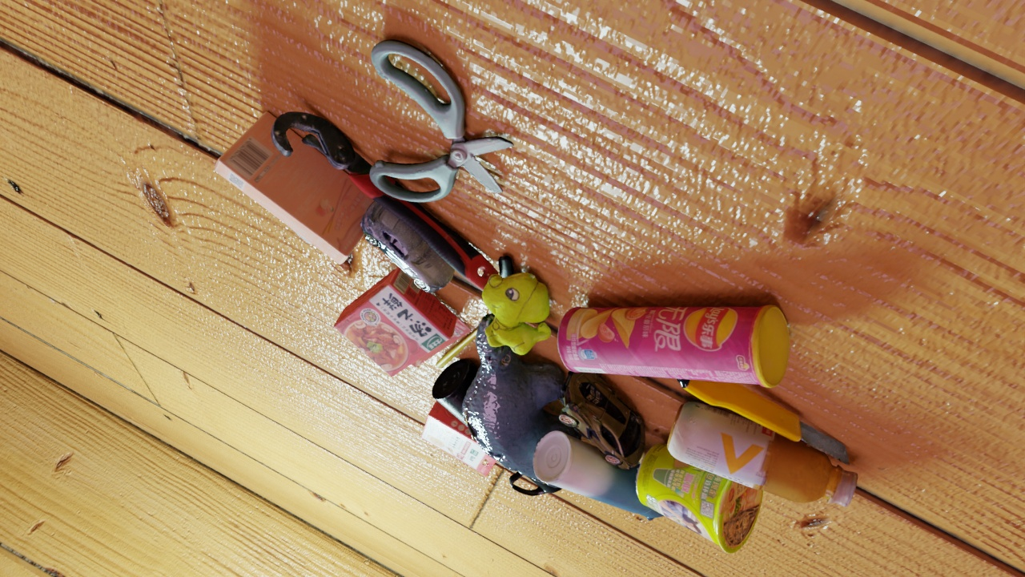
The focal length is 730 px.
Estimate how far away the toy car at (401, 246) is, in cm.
78.3
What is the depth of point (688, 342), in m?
0.662
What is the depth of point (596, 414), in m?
0.855
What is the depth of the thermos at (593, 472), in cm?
93.3
